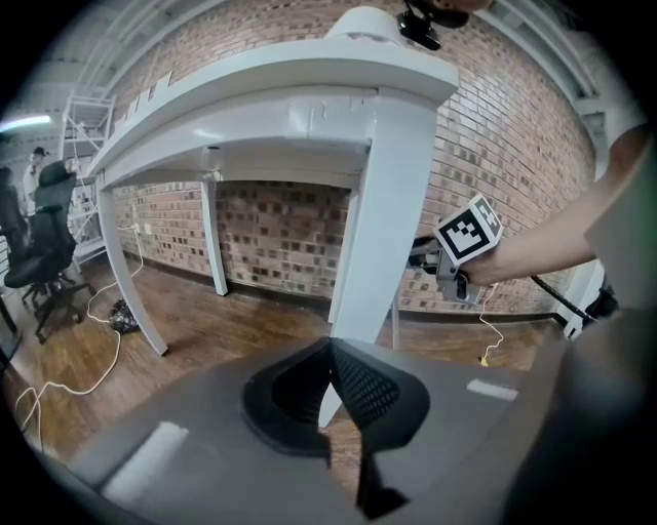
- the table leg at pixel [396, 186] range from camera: 11 centimeters
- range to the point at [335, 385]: 9 centimeters
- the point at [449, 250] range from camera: 18 centimeters
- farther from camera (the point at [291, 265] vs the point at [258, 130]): the point at [291, 265]
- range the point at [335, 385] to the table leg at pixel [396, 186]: 16 centimeters
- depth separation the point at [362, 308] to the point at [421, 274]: 61 centimeters
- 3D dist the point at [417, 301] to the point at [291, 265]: 76 centimeters
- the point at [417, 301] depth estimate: 83 centimeters
